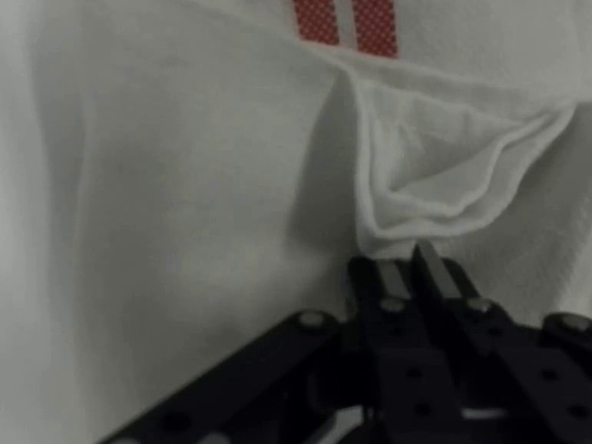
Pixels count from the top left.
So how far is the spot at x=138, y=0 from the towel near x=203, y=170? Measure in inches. The distance of the spot at x=138, y=0 from the towel near x=203, y=170 is about 1.9 in.
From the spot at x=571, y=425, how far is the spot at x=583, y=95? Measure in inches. The distance of the spot at x=571, y=425 from the spot at x=583, y=95 is about 4.5 in.
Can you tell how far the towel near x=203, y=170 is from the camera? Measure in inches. From the lens, the towel near x=203, y=170 is about 6.2 in away.
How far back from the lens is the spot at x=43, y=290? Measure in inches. The depth of the spot at x=43, y=290 is 6.5 in.
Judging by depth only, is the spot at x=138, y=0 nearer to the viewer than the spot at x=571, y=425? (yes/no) No.
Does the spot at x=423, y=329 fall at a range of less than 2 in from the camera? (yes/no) No.
